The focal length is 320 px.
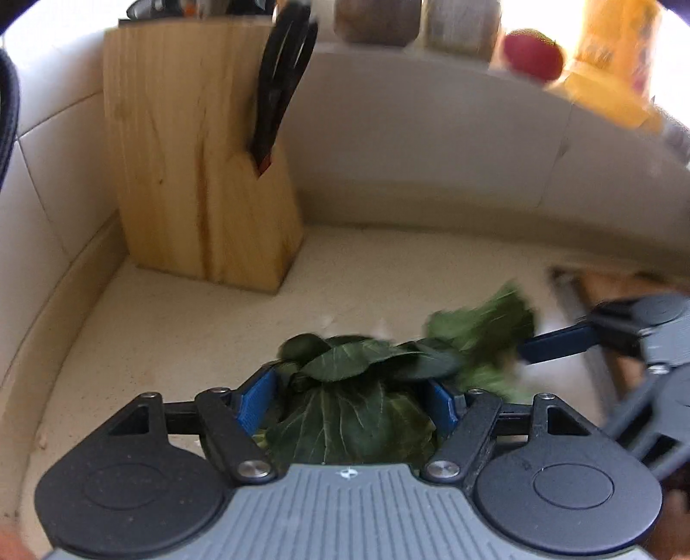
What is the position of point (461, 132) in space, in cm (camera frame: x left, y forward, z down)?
(-9.9, 24.7, -14.3)

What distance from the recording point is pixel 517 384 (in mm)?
193

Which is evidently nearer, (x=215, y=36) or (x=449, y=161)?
(x=215, y=36)

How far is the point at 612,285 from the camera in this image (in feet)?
0.77

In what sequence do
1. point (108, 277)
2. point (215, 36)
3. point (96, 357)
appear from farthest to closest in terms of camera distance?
point (108, 277)
point (96, 357)
point (215, 36)

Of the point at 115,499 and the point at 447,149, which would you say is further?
the point at 447,149

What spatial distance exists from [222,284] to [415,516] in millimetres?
238

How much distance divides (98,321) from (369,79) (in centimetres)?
30.8

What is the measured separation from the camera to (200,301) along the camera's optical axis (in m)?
0.24

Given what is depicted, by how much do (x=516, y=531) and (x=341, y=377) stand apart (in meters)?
0.08

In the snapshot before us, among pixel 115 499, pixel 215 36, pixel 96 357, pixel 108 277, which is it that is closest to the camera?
pixel 115 499

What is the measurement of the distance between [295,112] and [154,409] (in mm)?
251

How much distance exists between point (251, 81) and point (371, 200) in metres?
0.17

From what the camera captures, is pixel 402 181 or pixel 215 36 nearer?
pixel 215 36

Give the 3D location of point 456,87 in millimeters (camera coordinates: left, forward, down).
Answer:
(-90, 219, -174)

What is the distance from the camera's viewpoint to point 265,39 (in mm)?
127

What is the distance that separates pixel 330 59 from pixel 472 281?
8.75 inches

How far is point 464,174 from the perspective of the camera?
274 millimetres

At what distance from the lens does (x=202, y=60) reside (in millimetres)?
120

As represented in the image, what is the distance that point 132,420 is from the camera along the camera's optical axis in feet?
0.23

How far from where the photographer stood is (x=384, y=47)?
8.41 inches

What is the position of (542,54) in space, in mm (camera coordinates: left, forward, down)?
(-182, 196, -226)

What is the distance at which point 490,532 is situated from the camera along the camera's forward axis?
3.9cm
